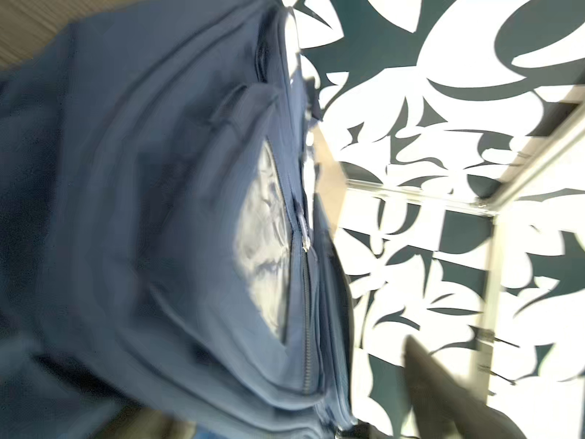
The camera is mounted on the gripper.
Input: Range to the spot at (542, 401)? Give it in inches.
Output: Roughly 23.0 inches.
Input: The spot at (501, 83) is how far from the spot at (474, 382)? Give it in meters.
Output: Roughly 0.669 meters.
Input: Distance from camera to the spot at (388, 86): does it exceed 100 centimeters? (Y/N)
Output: N.
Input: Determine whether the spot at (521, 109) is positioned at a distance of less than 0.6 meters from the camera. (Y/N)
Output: Y.
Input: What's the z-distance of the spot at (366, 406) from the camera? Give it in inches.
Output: Roughly 28.4 inches.
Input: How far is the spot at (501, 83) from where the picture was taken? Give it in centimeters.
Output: Roughly 36.2 centimeters.
